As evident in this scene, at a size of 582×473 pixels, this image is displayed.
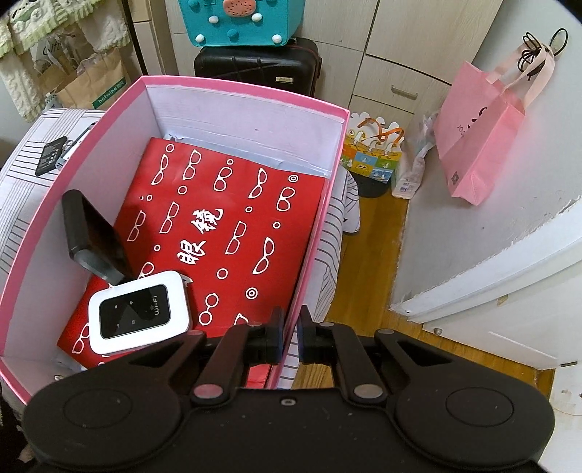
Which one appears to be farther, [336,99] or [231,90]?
[336,99]

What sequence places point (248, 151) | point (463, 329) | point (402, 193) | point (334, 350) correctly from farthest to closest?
point (402, 193) > point (463, 329) > point (248, 151) > point (334, 350)

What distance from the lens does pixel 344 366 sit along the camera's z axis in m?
0.068

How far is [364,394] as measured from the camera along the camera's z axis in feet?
0.182

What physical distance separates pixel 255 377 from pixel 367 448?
0.475ft

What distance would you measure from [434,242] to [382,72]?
0.619 meters

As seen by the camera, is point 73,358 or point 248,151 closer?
point 73,358

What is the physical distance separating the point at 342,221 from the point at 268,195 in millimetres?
96

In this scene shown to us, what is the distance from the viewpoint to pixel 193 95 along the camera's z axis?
0.677ft

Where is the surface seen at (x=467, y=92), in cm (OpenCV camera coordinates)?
(47.7, -42.3, 50.4)

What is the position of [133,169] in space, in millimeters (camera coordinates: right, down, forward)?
(-169, -92, 255)

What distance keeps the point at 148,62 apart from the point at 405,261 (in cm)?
149.3

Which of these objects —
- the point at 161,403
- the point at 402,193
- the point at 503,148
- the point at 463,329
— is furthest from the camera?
the point at 402,193

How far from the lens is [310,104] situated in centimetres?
19.7

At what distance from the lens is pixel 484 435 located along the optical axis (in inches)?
1.40

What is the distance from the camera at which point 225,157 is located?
27.0 centimetres

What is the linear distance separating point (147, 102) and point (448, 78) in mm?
969

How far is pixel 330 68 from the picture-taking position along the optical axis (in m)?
0.810

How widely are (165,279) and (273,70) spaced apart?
697mm

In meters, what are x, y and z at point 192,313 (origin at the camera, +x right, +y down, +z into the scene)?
(-0.082, 0.053, 0.222)

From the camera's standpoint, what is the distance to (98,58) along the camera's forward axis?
73.1 centimetres

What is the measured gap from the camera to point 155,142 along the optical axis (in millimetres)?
260

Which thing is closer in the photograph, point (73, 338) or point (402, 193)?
point (73, 338)
